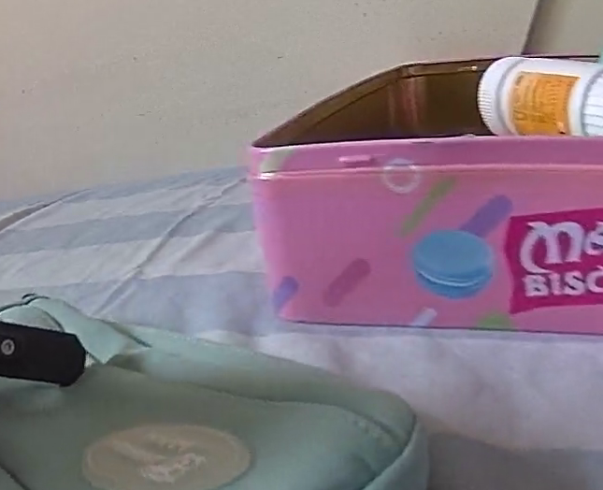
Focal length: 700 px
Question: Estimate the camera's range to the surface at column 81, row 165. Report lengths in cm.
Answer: 63.6 centimetres

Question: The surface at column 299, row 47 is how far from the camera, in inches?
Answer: 21.3 inches

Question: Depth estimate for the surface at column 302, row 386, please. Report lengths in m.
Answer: 0.169 metres

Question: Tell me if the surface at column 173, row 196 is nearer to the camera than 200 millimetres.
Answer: no

